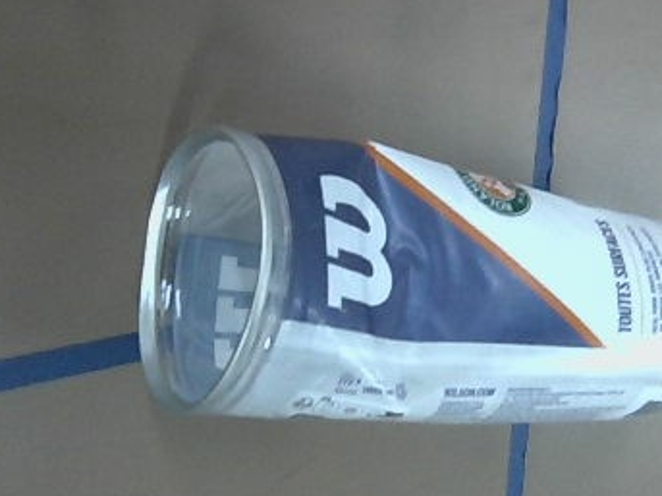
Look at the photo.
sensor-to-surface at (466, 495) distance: 38 centimetres.
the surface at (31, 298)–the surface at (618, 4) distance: 24 centimetres.
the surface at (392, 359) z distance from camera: 24 centimetres.
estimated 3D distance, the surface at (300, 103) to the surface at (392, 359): 9 centimetres.
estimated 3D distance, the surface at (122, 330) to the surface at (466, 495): 17 centimetres.
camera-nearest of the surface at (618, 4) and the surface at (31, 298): The surface at (31, 298).
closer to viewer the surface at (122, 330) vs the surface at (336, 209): The surface at (336, 209).
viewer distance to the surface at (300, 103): 29 centimetres.
